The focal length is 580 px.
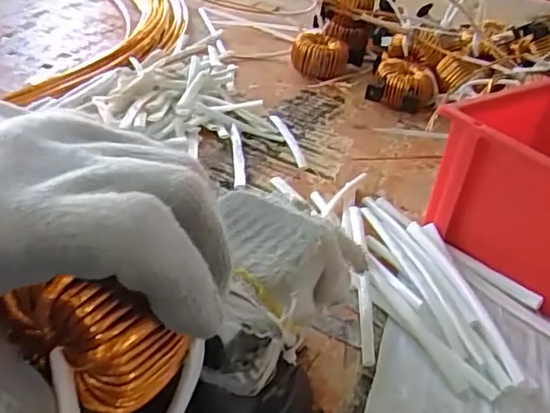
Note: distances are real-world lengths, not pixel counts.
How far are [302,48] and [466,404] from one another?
51.7cm

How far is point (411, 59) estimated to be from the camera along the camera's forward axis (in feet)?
2.459

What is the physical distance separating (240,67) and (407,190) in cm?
31.0

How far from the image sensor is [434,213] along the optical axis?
0.499m

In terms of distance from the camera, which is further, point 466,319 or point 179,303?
point 466,319

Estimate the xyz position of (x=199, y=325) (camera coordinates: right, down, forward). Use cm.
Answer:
(-2.5, 4.0, 19.4)

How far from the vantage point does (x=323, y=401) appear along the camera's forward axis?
37.0cm

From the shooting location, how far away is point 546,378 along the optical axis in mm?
396

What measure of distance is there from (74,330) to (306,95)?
1.915 feet

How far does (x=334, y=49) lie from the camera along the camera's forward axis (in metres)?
0.767

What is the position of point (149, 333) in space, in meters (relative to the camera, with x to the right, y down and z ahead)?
(-0.042, 0.043, 0.196)

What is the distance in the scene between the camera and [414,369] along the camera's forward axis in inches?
15.52

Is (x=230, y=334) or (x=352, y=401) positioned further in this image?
(x=352, y=401)

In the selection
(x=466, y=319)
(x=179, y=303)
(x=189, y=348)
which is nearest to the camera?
(x=179, y=303)

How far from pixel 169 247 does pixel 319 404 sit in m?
0.230

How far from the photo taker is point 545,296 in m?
0.440

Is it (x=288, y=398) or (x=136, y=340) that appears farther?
(x=288, y=398)

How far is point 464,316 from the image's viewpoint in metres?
0.432

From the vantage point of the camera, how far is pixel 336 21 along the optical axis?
32.83 inches

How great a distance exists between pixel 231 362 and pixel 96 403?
5.9 centimetres

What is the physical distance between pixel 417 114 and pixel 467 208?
268 mm

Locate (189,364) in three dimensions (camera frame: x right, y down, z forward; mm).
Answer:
(-33, 62, 227)

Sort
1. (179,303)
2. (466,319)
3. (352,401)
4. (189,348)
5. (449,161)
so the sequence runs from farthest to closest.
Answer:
(449,161), (466,319), (352,401), (189,348), (179,303)
